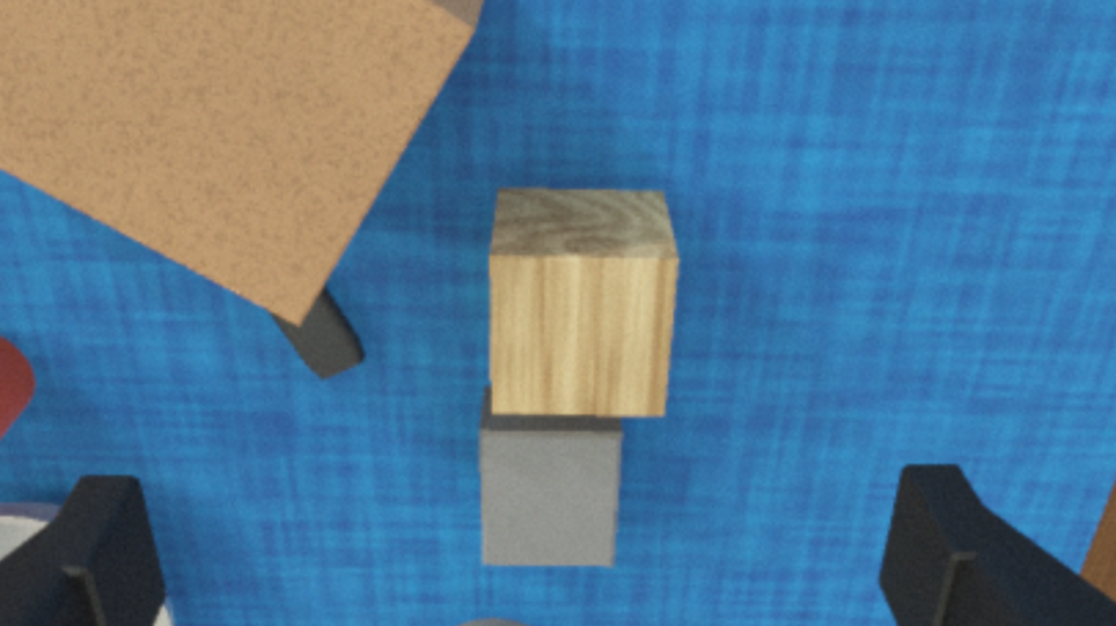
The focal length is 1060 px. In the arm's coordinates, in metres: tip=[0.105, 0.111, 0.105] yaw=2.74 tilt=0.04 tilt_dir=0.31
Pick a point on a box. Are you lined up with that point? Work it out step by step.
Box: pixel (125, 50)
Going straight down, the gripper lands at: (543, 59)
Offset right in the picture ≈ -0.080 m
Offset up in the picture ≈ 0.017 m
Picture right, in the arm's axes = (cos(yaw), sin(yaw)) = (cos(2.74), sin(2.74)) = (-0.920, 0.391)
Picture up, in the arm's axes = (-sin(yaw), cos(yaw)) = (-0.391, -0.920)
Move = offset right × picture right + offset up × picture up = -0.080 × (-0.920, 0.391) + 0.017 × (-0.391, -0.920) = (0.067, -0.047) m
New position = tip + move = (0.105, 0.111) + (0.067, -0.047) = (0.172, 0.064) m
Length of the move = √(0.067² + (-0.047)²) = 0.082 m
Lined up (within 0.02 m)? 0.082 ≥ 0.02, so no
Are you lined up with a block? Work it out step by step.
Block: pixel (581, 303)
Going straight down, the gripper lands at: (543, 59)
Offset right in the picture ≈ 0.008 m
Offset up in the picture ≈ -0.045 m
Picture right, in the arm's axes = (cos(yaw), sin(yaw)) = (cos(2.74), sin(2.74)) = (-0.920, 0.391)
Picture up, in the arm's axes = (-sin(yaw), cos(yaw)) = (-0.391, -0.920)
Move = offset right × picture right + offset up × picture up = 0.008 × (-0.920, 0.391) + (-0.045) × (-0.391, -0.920) = (0.010, 0.045) m
New position = tip + move = (0.105, 0.111) + (0.010, 0.045) = (0.115, 0.156) m
Length of the move = √(0.010² + 0.045²) = 0.046 m
Lined up (within 0.02 m)? 0.046 ≥ 0.02, so no
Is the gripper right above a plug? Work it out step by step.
Plug: pixel (322, 339)
Going straight down, the gripper lands at: (543, 59)
Offset right in the picture ≈ -0.063 m
Offset up in the picture ≈ -0.076 m
Picture right, in the arm's axes = (cos(yaw), sin(yaw)) = (cos(2.74), sin(2.74)) = (-0.920, 0.391)
Picture up, in the arm's axes = (-sin(yaw), cos(yaw)) = (-0.391, -0.920)
Move = offset right × picture right + offset up × picture up = -0.063 × (-0.920, 0.391) + (-0.076) × (-0.391, -0.920) = (0.088, 0.045) m
New position = tip + move = (0.105, 0.111) + (0.088, 0.045) = (0.193, 0.156) m
Length of the move = √(0.088² + 0.045²) = 0.099 m
Lined up (within 0.02 m)? 0.099 ≥ 0.02, so no
